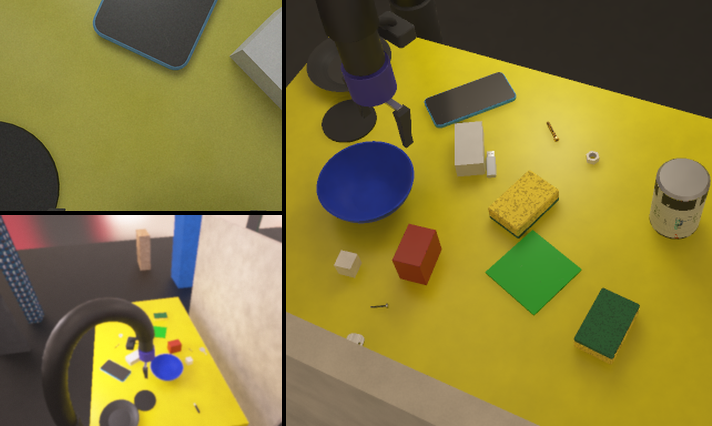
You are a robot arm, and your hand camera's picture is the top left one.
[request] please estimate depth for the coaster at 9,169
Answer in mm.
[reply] That's 211 mm.
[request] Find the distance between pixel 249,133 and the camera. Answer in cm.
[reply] Maybe 20.8 cm.
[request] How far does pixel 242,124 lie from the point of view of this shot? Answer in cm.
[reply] Maybe 20.8 cm.
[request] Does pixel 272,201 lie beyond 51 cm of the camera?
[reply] nope
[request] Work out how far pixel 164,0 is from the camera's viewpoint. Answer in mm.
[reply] Pixel 164,0 sits about 199 mm away.
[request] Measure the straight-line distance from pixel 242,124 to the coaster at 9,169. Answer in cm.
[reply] My estimate is 17.4 cm.
